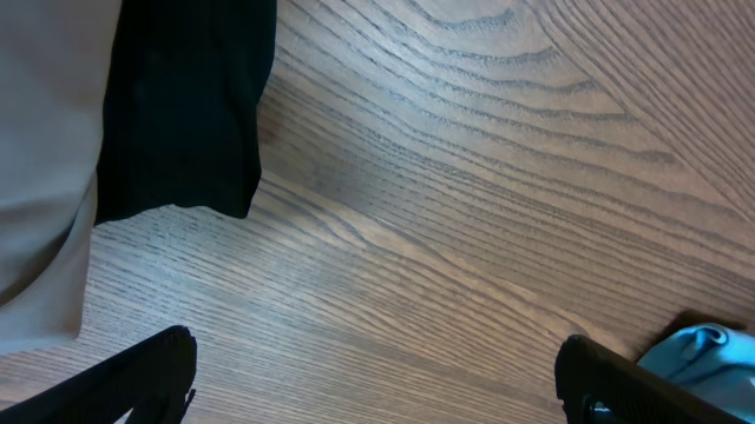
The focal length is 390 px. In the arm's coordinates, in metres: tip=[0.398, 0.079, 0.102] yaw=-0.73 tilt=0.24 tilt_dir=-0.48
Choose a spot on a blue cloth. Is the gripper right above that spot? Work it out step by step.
Blue cloth: at (703, 358)
Going straight down, the gripper lands at: (326, 196)
Error right in the picture ≈ 0.272 m
Error up in the picture ≈ -0.139 m
Picture right, in the arm's axes = (cos(yaw), sin(yaw)) = (cos(-0.73), sin(-0.73)) = (0.745, -0.667)
Picture up, in the arm's axes = (-sin(yaw), cos(yaw)) = (0.667, 0.745)
Move = error right * picture right + error up * picture up = 0.272 * (0.745, -0.667) + (-0.139) * (0.667, 0.745) = (0.110, -0.285) m
Target = tip + move = (0.398, 0.079) + (0.110, -0.285) = (0.508, -0.206) m
Distance to move = sqrt(0.110^2 + (-0.285)^2) = 0.305 m
Lined up (within 0.02 m)? 0.305 >= 0.02, so no
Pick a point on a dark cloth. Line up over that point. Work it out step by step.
Dark cloth: at (192, 46)
Going straight down, the gripper lands at: (326, 196)
Error right in the picture ≈ -0.040 m
Error up in the picture ≈ 0.069 m
Picture right, in the arm's axes = (cos(yaw), sin(yaw)) = (cos(-0.73), sin(-0.73)) = (0.745, -0.667)
Picture up, in the arm's axes = (-sin(yaw), cos(yaw)) = (0.667, 0.745)
Move = error right * picture right + error up * picture up = -0.040 * (0.745, -0.667) + 0.069 * (0.667, 0.745) = (0.016, 0.078) m
Target = tip + move = (0.398, 0.079) + (0.016, 0.078) = (0.414, 0.157) m
Distance to move = sqrt(0.016^2 + 0.078^2) = 0.080 m
Already lined up (within 0.02 m)? 0.080 >= 0.02, so no
